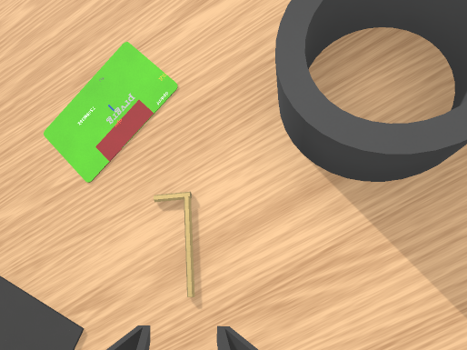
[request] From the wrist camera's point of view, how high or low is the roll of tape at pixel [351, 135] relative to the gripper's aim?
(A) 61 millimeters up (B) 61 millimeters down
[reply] A
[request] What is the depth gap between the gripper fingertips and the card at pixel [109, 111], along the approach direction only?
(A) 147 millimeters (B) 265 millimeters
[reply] A
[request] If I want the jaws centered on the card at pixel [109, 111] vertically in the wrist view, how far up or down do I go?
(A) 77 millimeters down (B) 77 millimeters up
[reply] B
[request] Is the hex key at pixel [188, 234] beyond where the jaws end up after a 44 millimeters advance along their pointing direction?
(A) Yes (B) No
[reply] A
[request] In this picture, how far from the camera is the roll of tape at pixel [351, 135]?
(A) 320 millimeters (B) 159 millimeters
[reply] B
